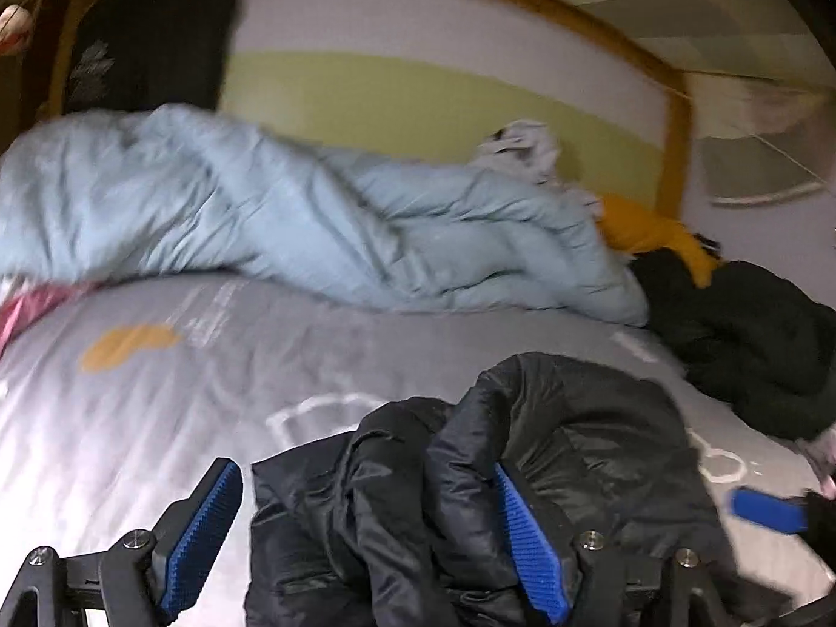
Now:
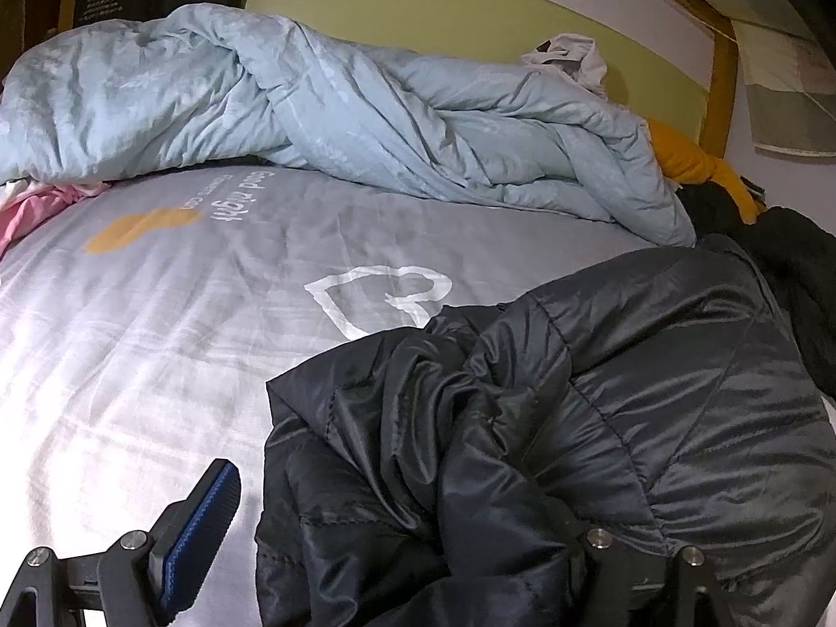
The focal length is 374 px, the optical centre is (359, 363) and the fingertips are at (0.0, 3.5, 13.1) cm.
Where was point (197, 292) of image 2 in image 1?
[180, 424]
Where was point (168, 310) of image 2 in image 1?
[158, 441]
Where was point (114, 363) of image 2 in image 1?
[120, 486]
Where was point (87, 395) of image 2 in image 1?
[104, 513]
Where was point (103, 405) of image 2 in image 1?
[118, 521]
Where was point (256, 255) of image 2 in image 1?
[226, 385]
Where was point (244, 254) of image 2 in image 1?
[216, 384]
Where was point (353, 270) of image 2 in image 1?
[307, 400]
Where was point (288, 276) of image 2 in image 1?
[253, 408]
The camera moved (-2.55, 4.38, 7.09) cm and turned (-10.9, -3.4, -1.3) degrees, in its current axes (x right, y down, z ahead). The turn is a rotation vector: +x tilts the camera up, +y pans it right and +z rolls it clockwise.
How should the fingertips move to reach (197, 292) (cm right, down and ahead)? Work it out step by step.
Same point in image 1: (180, 424)
Lens distortion: too large to triangulate
Depth ≈ 25.2 cm
Right of the camera ≈ -11.9 cm
Down from the camera ≈ -5.2 cm
From the fingertips = (right, down, depth) - fingertips = (-11.9, -5.2, 25.2) - (0.0, 3.5, 13.1) = (-11.9, -8.7, 12.1) cm
Is that point where the fingertips would close? no
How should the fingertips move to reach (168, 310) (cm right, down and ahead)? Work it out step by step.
Same point in image 1: (158, 441)
Lens distortion: too large to triangulate
Depth ≈ 23.0 cm
Right of the camera ≈ -13.1 cm
Down from the camera ≈ -3.6 cm
From the fingertips = (right, down, depth) - fingertips = (-13.1, -3.6, 23.0) - (0.0, 3.5, 13.1) = (-13.1, -7.1, 9.9) cm
Is that point where the fingertips would close? no
